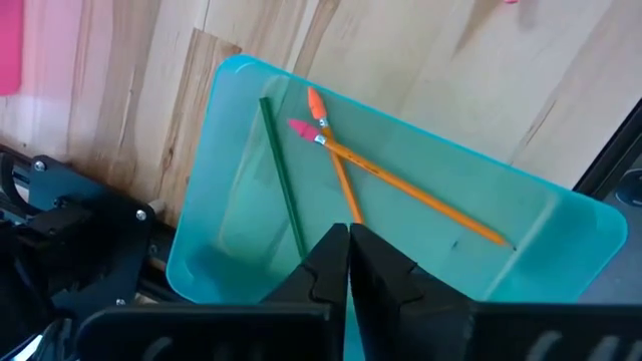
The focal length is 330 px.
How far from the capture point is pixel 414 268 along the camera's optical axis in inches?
2.88

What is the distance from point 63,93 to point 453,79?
1.113ft

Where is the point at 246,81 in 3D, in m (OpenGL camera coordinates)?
(-0.062, 0.081, -0.259)

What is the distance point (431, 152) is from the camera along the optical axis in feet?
0.822

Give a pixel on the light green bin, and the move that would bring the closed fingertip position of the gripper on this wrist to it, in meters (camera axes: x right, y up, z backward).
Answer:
(562, 217), offset (0.171, -0.007, -0.135)

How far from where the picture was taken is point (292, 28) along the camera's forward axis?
0.243 meters

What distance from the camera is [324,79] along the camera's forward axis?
250 millimetres

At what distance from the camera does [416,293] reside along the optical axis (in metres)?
0.062

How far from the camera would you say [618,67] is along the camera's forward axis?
0.698 feet

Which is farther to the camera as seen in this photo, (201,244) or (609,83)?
(201,244)

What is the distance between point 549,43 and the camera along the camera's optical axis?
216 millimetres

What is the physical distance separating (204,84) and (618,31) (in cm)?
29.6

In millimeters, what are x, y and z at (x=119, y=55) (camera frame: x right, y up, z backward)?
(-174, 109, -275)

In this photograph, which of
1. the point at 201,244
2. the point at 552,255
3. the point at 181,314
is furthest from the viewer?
the point at 201,244

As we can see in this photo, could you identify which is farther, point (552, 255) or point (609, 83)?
point (552, 255)

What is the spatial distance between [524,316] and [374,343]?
4.8 cm

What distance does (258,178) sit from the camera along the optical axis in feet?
0.929

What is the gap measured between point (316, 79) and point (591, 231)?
0.221 metres
